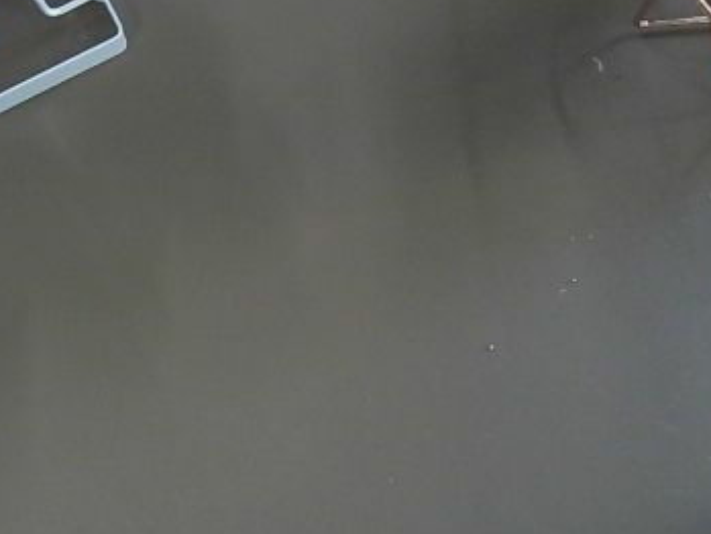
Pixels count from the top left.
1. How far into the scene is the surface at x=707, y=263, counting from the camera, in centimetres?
45.0 centimetres
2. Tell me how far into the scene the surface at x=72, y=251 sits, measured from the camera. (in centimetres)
41.1 centimetres
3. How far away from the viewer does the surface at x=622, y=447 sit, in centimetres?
42.2 centimetres
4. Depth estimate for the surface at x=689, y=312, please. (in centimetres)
44.3 centimetres
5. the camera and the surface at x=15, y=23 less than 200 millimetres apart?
no
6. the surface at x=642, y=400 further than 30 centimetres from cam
yes
